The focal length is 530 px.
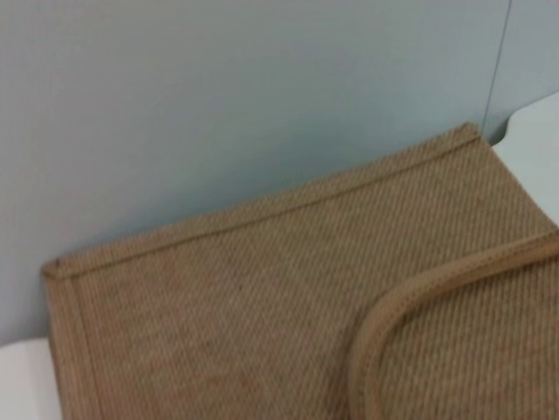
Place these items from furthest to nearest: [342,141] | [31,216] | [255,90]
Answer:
[342,141]
[255,90]
[31,216]

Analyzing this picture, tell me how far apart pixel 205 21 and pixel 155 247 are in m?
0.110

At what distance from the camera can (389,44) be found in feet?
1.026

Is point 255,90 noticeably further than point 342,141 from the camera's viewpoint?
No

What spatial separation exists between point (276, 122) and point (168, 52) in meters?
0.077

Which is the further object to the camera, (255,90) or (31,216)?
(255,90)

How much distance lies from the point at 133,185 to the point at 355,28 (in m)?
0.147

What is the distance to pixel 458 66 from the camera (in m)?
0.358

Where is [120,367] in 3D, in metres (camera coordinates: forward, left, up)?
(0.224, 0.064, -0.065)

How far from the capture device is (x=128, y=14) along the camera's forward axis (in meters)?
0.221

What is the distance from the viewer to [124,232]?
0.899 feet

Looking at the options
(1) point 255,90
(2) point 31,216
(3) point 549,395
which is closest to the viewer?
(3) point 549,395

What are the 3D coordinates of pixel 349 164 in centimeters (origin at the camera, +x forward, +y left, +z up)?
(34.6, -4.9, 3.1)

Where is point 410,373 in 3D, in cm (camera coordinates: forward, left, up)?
(21.4, -5.5, -6.4)

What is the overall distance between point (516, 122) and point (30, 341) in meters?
0.368

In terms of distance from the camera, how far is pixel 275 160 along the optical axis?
0.308 m

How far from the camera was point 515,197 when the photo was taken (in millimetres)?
286

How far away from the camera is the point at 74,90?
0.736 ft

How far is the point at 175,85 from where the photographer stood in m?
0.249

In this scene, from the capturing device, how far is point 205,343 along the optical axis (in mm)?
230

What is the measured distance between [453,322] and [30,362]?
200mm

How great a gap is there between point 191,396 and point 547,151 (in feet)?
1.020

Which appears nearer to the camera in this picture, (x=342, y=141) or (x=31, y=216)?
(x=31, y=216)
